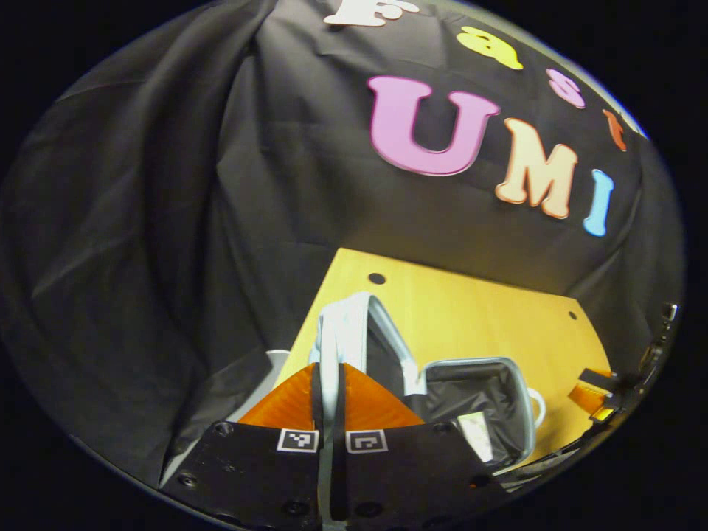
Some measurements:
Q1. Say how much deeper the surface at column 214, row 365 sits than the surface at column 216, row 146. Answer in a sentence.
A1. My estimate is 19.7 centimeters.

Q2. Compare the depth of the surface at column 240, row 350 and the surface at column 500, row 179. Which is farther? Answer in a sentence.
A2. The surface at column 240, row 350 is more distant.

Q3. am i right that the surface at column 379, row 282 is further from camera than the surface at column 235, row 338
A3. no

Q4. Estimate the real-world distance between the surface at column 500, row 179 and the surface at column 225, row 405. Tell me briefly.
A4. Approximately 130.3 centimeters.

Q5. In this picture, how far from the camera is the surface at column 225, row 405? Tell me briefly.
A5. Approximately 67.5 centimeters.

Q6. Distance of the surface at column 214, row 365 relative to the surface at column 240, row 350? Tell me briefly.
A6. Estimated: 14.3 centimeters.

